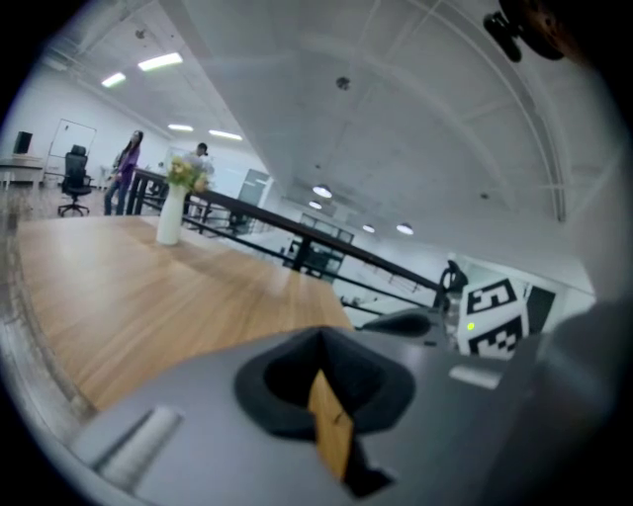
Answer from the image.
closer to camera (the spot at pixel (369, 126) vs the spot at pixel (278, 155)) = spot at pixel (369, 126)
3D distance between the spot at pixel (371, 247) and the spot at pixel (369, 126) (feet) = 18.3
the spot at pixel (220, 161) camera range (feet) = 13.7
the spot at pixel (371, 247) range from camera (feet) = 23.8
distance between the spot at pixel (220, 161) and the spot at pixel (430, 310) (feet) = 20.6
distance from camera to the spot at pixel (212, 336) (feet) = 0.7
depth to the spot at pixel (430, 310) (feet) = 0.6
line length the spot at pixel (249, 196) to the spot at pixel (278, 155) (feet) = 6.4
